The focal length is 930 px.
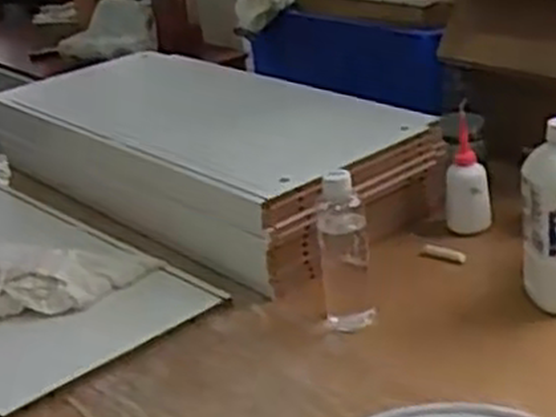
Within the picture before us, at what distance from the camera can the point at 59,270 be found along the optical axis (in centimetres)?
118.4

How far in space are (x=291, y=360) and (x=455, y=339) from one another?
0.200 meters

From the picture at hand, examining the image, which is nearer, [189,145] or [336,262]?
[336,262]

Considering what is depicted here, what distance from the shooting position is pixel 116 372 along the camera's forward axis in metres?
1.096

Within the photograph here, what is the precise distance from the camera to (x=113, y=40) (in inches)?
86.18

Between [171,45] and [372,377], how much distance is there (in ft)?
4.445

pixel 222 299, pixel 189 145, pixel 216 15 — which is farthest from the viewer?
pixel 216 15

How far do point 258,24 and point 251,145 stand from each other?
0.349 meters

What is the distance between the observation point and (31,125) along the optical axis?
69.50 inches

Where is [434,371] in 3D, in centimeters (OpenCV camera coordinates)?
(17.8, 18.5, 105.0)

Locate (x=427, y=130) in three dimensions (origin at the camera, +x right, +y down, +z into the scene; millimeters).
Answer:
(220, -114, 1344)

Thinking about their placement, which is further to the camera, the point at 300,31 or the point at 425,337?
the point at 300,31

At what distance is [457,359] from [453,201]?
31.2 centimetres

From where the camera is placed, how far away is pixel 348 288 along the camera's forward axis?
3.652ft

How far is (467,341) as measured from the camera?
1.093 meters

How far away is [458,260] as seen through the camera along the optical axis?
48.98 inches

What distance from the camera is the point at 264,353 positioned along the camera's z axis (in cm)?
108.7

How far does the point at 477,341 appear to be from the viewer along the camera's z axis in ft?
3.583

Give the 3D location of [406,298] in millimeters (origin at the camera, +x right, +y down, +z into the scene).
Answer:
(164, 114, 1177)

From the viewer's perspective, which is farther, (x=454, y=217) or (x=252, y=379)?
(x=454, y=217)

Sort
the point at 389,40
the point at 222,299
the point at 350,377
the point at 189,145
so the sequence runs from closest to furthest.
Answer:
the point at 350,377 → the point at 222,299 → the point at 189,145 → the point at 389,40

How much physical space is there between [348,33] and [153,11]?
24.71 inches

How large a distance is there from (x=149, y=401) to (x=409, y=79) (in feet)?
2.927
